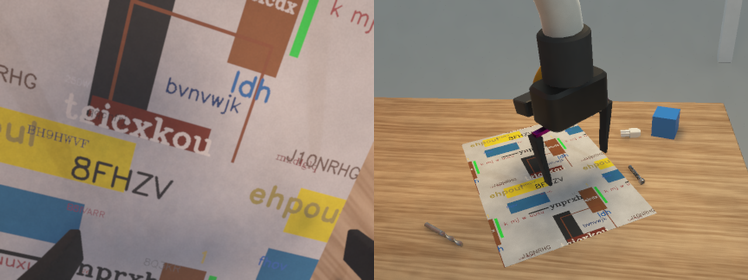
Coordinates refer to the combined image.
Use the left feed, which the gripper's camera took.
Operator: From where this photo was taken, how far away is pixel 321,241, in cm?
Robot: 11.8cm
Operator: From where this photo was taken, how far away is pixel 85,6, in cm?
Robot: 9.1cm
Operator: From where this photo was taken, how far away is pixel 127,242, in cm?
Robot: 11.3cm
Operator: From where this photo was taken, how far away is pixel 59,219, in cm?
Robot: 10.9cm
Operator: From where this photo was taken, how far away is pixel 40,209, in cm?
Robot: 10.8cm
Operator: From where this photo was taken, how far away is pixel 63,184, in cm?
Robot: 10.6cm
